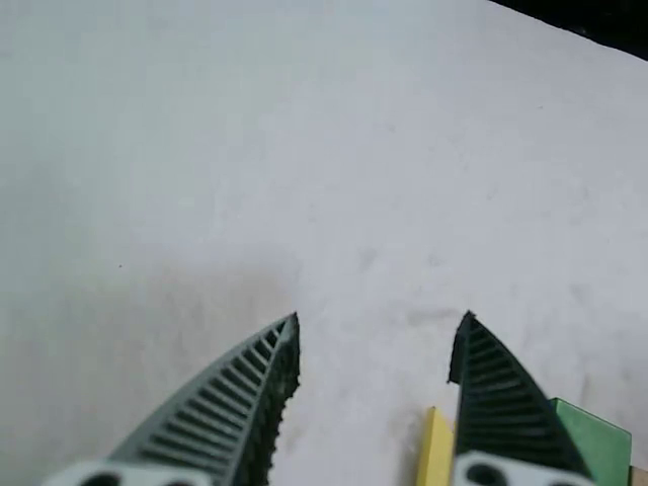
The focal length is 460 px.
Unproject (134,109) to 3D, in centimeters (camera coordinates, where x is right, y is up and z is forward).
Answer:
(-9.5, 6.7, 23.0)

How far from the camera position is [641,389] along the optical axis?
197 millimetres

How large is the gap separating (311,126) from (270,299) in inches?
3.90

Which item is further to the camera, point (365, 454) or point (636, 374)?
point (636, 374)

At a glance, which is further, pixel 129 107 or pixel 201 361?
pixel 129 107

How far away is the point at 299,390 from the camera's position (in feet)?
0.583

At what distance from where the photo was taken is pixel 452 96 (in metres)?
0.266

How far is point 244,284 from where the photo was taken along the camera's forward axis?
0.639ft

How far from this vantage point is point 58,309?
181 mm

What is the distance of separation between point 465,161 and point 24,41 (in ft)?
0.797

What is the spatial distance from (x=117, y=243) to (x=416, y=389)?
139 mm

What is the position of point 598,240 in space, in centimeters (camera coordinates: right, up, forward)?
(13.9, 0.2, 23.1)

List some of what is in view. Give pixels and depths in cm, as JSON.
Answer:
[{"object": "yellow triangle", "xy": [437, 446], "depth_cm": 16.9}]

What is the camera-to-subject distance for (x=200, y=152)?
223 mm

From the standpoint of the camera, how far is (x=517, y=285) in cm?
21.2

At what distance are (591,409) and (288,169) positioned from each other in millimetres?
170

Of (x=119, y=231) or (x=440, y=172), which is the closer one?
(x=119, y=231)

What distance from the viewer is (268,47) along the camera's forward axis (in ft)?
0.866
